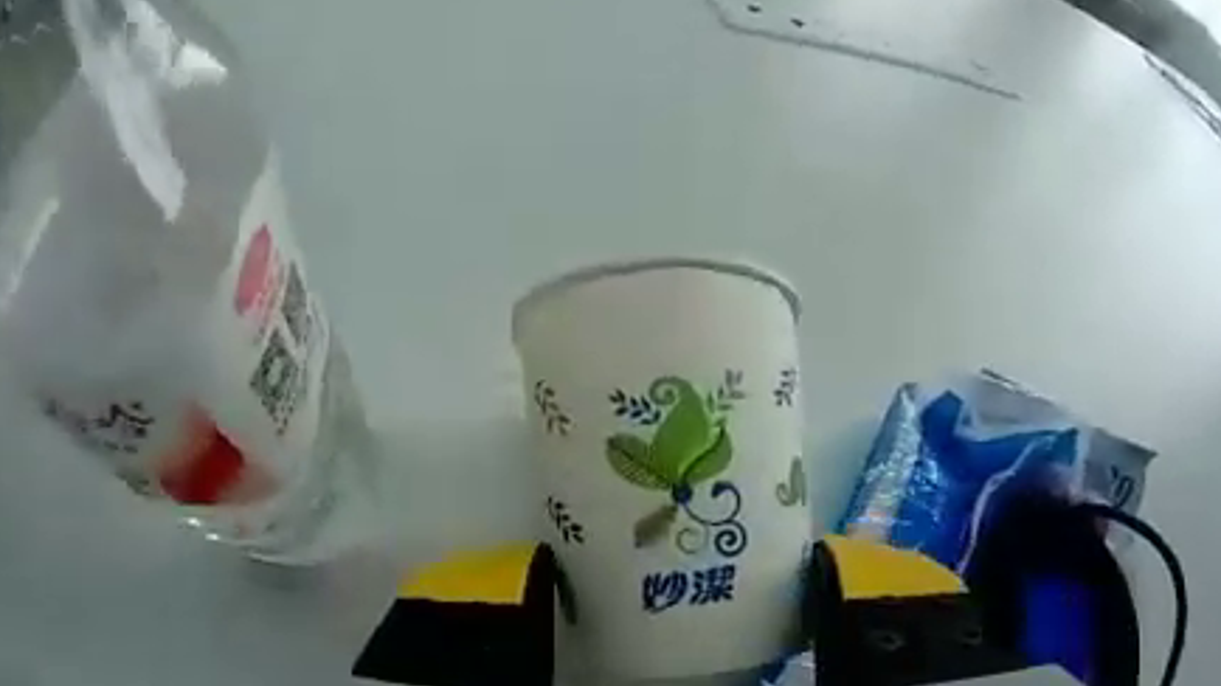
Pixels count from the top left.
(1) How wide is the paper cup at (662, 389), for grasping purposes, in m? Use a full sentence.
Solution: Edge to edge, the paper cup at (662, 389) spans 0.05 m.
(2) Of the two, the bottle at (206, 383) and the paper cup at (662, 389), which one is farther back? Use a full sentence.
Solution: From the camera's viewpoint, the farther of the bottle at (206, 383) and the paper cup at (662, 389) is the paper cup.
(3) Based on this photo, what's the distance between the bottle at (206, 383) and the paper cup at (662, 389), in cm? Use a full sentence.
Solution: The real-world distance between the bottle at (206, 383) and the paper cup at (662, 389) is approximately 7 cm.
